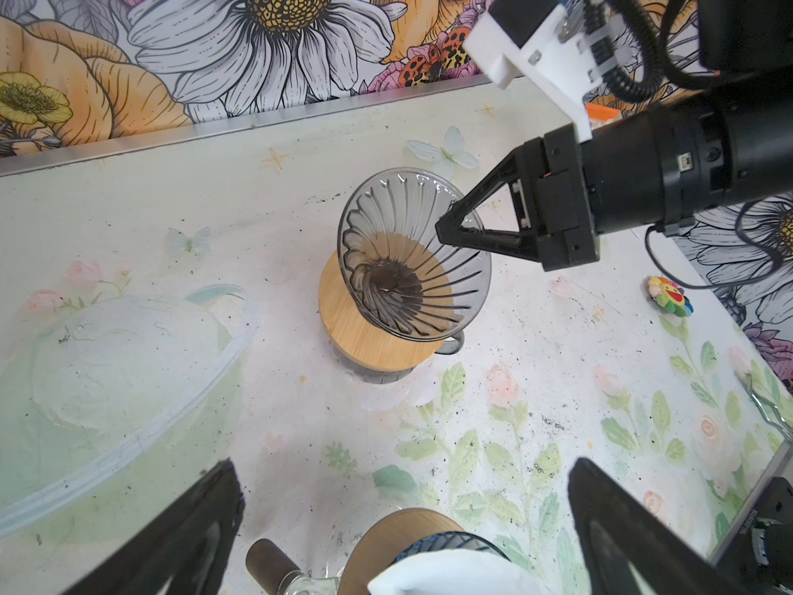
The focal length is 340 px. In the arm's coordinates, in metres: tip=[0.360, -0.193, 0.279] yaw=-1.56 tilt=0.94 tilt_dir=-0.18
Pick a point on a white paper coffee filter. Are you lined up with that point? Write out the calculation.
White paper coffee filter: at (447, 577)
Going straight down, the gripper lands at: (335, 469)
Offset right in the picture: about 0.038 m
Offset up in the picture: about -0.037 m
Picture right, in the arm's axes = (cos(yaw), sin(yaw)) = (cos(-1.56), sin(-1.56)) = (0.011, -1.000)
Picture up, in the arm's axes = (-sin(yaw), cos(yaw)) = (1.000, 0.011)
Move = offset right * picture right + offset up * picture up = 0.038 * (0.011, -1.000) + (-0.037) * (1.000, 0.011) = (-0.037, -0.038) m
New position = tip + move = (0.360, -0.193) + (-0.037, -0.038) = (0.323, -0.231) m
Length of the move = sqrt((-0.037)^2 + (-0.038)^2) = 0.053 m
Lined up (within 0.02 m)? 0.053 >= 0.02, so no
